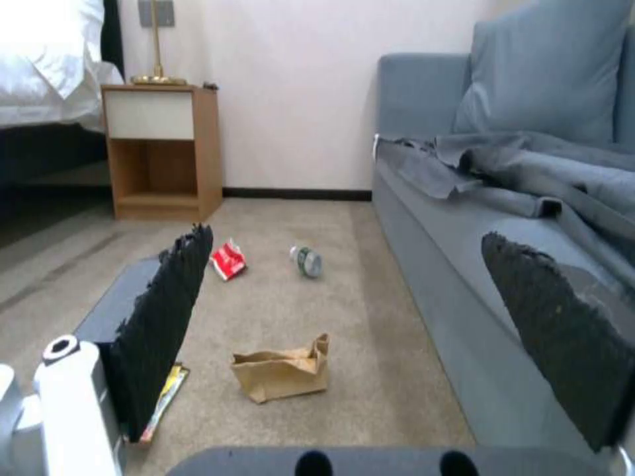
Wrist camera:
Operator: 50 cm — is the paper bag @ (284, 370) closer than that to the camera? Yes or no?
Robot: no
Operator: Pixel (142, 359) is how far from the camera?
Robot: 7.3 cm
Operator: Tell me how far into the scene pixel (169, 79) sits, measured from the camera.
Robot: 137.5 cm
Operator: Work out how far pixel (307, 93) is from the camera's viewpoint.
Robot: 169.9 cm
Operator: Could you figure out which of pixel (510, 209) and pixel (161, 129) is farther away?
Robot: pixel (161, 129)
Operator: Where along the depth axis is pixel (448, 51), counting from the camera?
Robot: 163.4 cm
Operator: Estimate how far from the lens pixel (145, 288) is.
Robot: 7.9 cm
